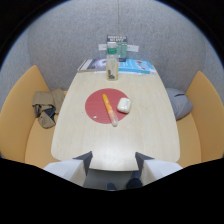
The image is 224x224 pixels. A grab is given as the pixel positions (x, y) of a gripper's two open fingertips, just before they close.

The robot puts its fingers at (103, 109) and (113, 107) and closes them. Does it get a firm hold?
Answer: Yes

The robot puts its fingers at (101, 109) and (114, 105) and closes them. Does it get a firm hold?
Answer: Yes

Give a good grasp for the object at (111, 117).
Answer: [[103, 110], [114, 108]]

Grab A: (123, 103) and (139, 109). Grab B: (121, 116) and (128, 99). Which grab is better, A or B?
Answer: B

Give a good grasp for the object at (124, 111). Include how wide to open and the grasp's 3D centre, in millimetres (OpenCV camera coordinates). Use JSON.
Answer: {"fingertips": [[115, 104], [133, 109]], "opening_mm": 67, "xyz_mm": [45, -20, 316]}

